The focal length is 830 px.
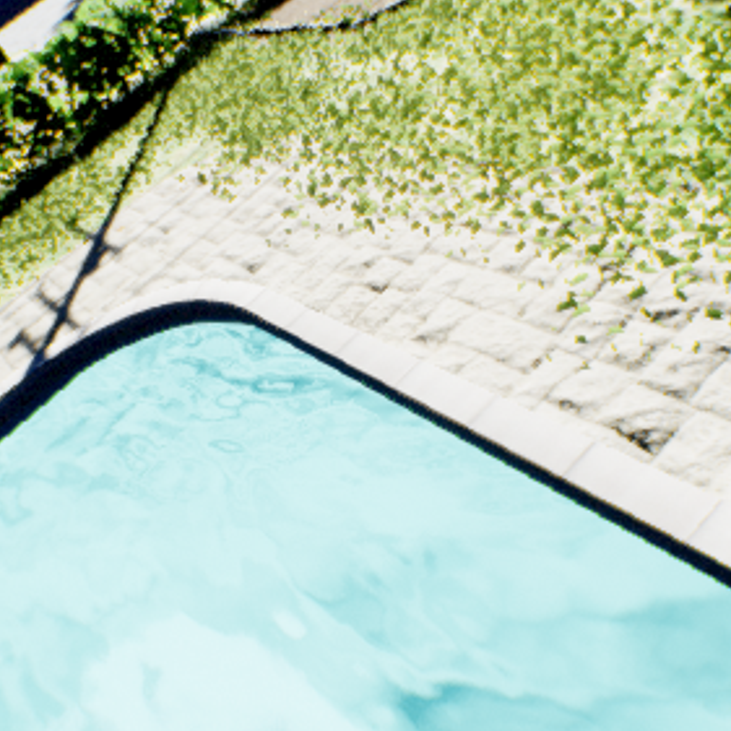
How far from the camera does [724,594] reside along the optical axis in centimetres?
460

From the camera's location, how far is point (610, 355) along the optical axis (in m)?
5.55

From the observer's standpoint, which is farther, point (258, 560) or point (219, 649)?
point (258, 560)

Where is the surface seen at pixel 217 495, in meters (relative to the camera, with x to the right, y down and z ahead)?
(-2.06, 1.76, 11.31)

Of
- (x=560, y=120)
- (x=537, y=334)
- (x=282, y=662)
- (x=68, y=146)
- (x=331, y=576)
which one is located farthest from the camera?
(x=68, y=146)

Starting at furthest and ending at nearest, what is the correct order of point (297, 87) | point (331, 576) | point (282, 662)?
point (297, 87)
point (331, 576)
point (282, 662)

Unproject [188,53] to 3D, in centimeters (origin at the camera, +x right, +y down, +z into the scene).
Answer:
(-369, -647, 1687)

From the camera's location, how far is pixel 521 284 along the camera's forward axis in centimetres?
645

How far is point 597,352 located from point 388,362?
5.29 feet

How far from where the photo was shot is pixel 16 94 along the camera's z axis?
1528 cm

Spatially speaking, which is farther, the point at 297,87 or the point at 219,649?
the point at 297,87

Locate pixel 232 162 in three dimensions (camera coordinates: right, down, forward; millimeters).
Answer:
(-1854, -2806, 11308)

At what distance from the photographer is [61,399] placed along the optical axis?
984 cm

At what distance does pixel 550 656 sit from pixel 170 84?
12.8 metres

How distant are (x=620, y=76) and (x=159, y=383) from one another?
613 centimetres

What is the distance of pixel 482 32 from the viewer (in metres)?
10.4

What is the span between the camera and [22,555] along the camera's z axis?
1018 centimetres

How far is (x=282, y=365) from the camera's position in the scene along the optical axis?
29.6 feet

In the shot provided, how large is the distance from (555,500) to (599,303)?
1440 millimetres

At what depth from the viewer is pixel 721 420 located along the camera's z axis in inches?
189

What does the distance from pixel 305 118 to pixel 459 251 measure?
4999mm

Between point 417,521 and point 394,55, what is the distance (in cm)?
637

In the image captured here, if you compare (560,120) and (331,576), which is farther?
(331,576)
